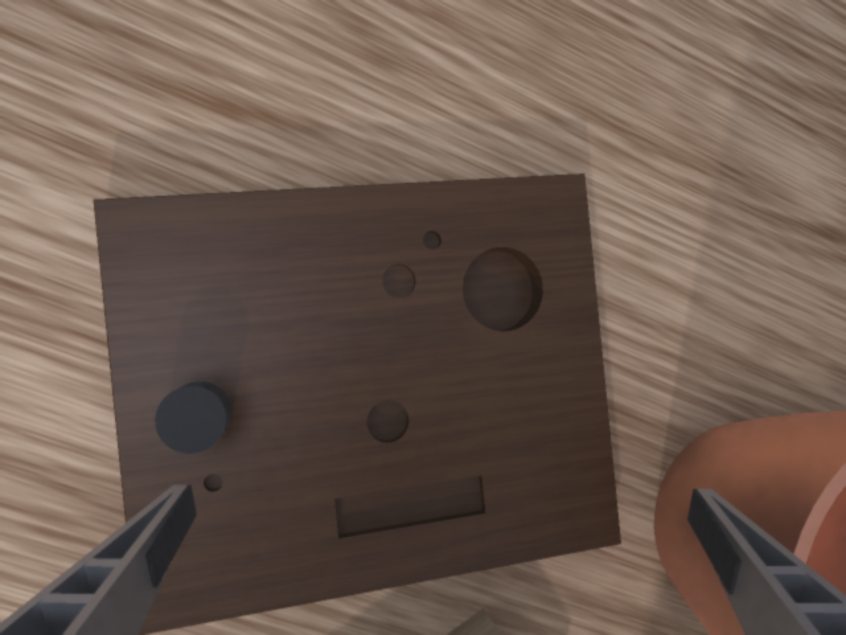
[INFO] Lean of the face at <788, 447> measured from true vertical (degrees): 8
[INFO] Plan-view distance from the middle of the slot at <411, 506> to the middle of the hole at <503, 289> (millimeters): 79
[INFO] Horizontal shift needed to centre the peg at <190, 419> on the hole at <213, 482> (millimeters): 22
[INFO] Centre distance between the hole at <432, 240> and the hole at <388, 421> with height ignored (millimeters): 62
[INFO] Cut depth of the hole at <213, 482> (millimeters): 3
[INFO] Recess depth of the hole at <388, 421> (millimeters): 5
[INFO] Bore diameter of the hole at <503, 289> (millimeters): 29
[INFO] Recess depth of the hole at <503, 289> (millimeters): 10
